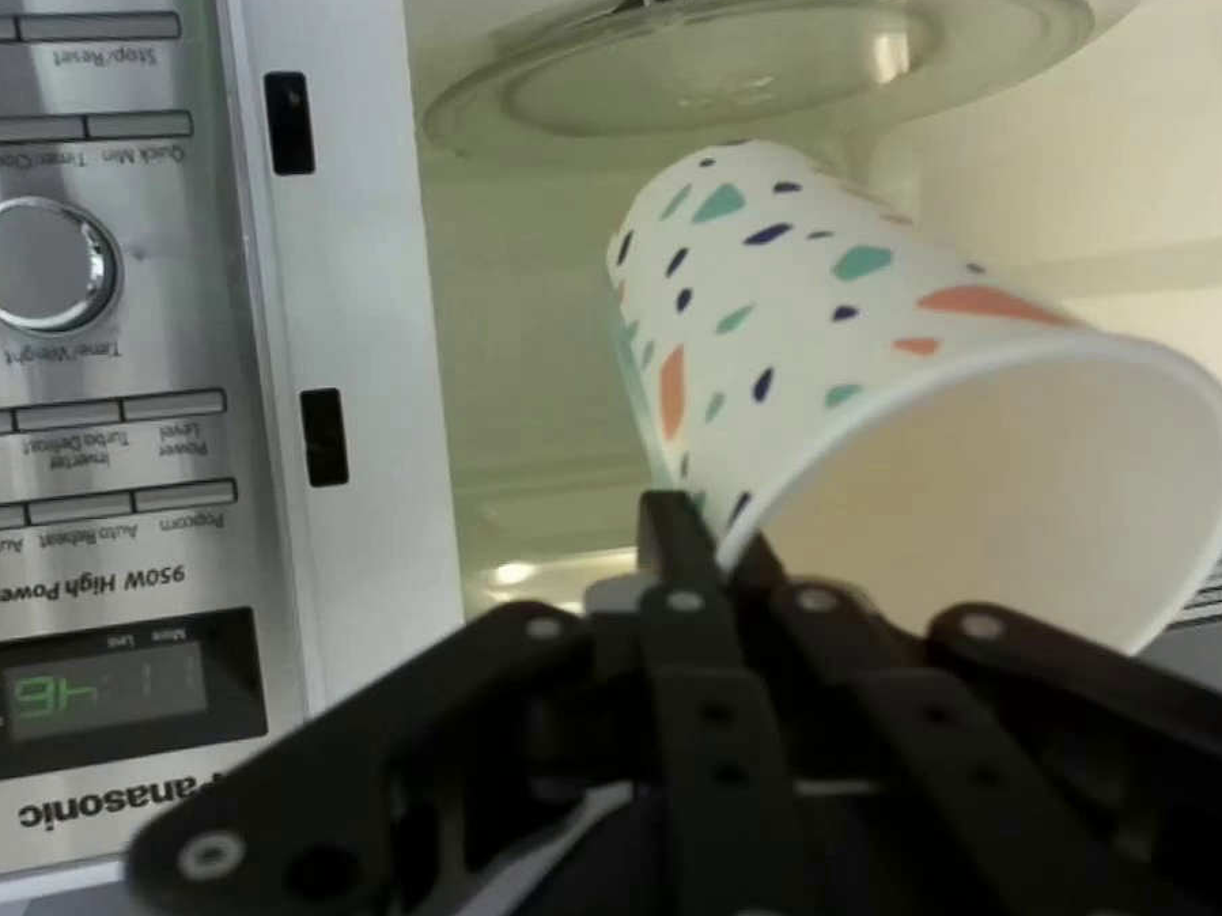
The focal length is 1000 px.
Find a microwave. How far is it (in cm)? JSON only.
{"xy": [363, 290], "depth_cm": 27.0}
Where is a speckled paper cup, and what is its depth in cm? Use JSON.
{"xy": [812, 295], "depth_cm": 16.6}
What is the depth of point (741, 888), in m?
0.073
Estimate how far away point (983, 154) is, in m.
0.512
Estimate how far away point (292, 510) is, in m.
0.257
